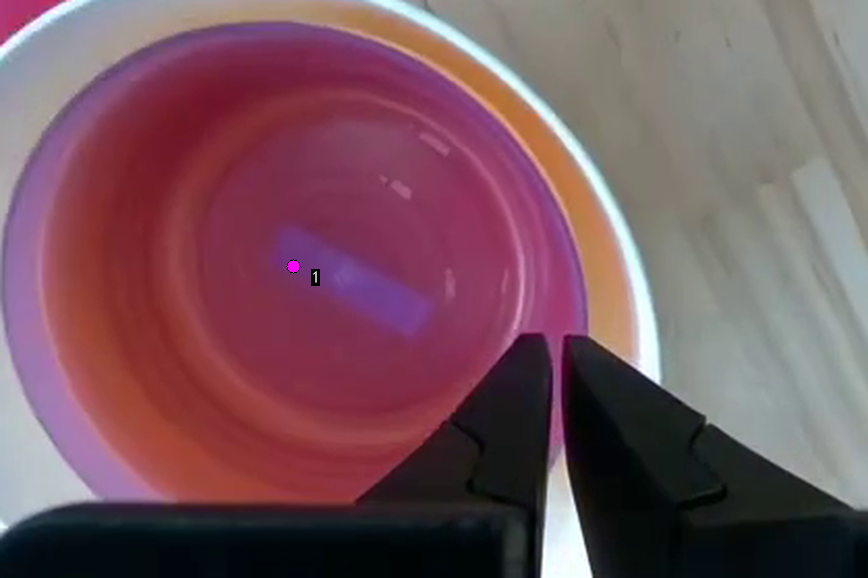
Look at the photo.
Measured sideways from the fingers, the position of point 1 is 2.5 inches left.
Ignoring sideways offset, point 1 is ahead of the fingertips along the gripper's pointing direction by 2.6 inches.
